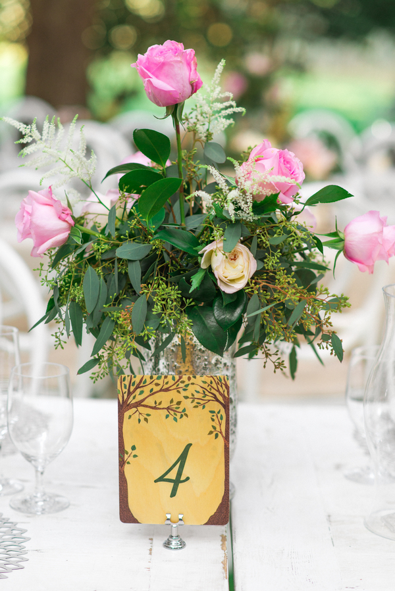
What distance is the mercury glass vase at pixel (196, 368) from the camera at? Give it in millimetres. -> 1099
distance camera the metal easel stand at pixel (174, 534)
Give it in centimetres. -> 102.8
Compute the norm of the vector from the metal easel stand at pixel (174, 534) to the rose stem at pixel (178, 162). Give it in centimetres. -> 42.2
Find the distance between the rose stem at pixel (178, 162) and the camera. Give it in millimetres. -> 1027
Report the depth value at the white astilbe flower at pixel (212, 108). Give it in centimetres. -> 105.1
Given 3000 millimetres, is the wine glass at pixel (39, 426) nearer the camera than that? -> Yes.
